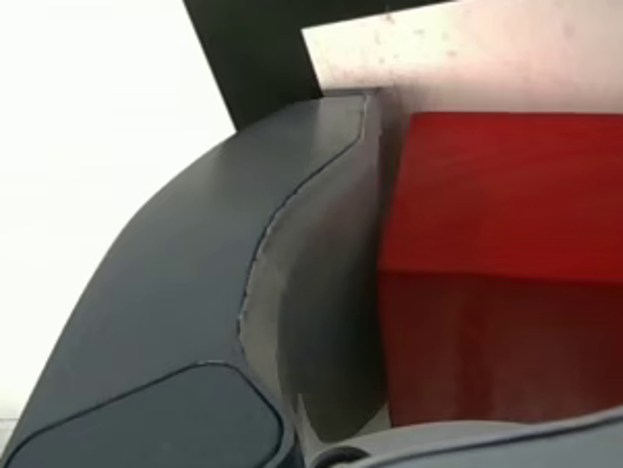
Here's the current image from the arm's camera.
Q1. please estimate depth for the red cube located at (535, 251)
Measure in centimeters. Tell me briefly.
A1. Looks like 10.7 cm.

Q2. How far back from the lens is the surface at (468, 61)? Measure in centimeters. Tell me briefly.
A2. I'd say 12.8 cm.

Q3. how far is it the red cube located at (535, 251) to the surface at (468, 61)
Measure in centimeters. Tell me briefly.
A3. The distance is about 3.7 cm.

Q4. What's the camera's distance to the surface at (481, 201)? Measure in centimeters. Tell me briefly.
A4. Around 11.5 cm.

